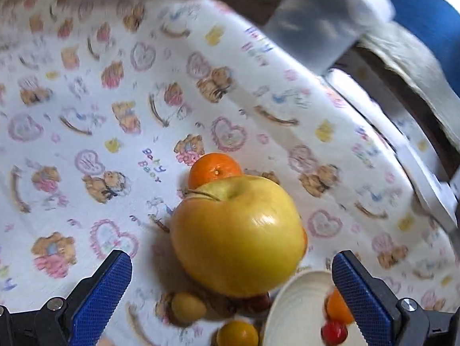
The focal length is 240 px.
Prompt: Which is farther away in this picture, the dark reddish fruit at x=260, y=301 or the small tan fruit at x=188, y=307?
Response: the dark reddish fruit

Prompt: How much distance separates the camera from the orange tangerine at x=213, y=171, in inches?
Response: approx. 8.3 inches

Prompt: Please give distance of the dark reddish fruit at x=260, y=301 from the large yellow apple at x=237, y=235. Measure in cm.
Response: approx. 7.9 centimetres

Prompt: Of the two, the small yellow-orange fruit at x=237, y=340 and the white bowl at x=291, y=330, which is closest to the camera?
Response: the small yellow-orange fruit

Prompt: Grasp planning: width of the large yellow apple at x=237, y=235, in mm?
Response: approx. 84 millimetres

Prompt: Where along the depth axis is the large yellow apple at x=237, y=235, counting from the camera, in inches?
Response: approx. 5.0 inches

